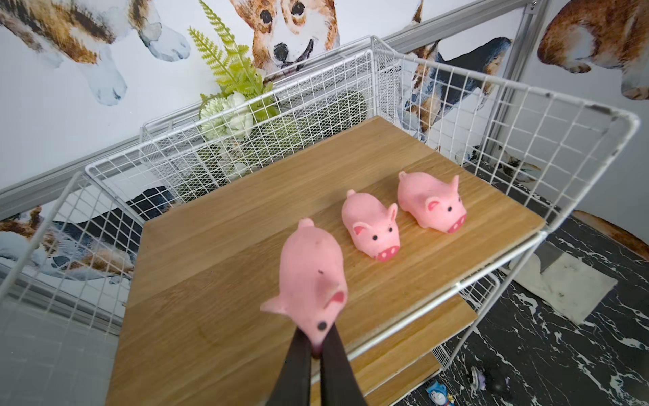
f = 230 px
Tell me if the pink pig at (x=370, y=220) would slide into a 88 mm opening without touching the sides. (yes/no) Yes.
